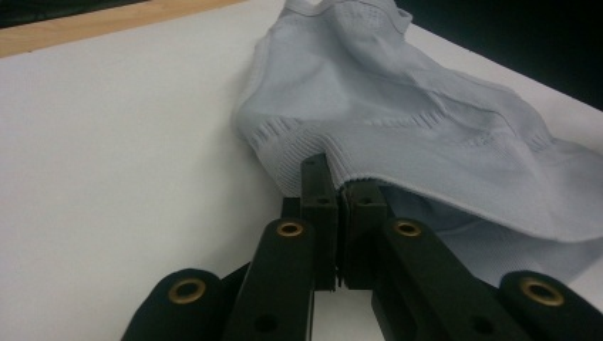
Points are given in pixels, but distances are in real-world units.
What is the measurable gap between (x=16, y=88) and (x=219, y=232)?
202mm

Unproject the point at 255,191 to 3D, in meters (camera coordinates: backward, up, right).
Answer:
(-0.203, -0.014, -0.030)

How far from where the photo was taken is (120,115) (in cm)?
22.9

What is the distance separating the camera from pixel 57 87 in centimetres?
24.0

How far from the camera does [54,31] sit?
1.065 ft

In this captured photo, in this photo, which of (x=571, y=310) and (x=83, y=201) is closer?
(x=571, y=310)

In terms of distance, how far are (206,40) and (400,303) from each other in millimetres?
324

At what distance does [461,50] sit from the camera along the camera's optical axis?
0.391 m

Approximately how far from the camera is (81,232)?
167 millimetres

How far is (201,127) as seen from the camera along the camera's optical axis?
0.234 m

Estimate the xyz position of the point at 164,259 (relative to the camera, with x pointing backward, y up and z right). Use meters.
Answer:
(-0.164, -0.048, -0.073)

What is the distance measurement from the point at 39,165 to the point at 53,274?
0.079 meters

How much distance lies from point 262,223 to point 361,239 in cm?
11.6

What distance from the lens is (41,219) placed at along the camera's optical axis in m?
0.169

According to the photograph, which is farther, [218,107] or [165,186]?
[218,107]

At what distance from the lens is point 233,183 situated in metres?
0.204

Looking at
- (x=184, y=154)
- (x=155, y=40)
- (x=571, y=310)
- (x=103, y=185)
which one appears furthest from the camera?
(x=155, y=40)

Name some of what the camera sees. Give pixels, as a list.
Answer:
- pale blue garment [425,120]
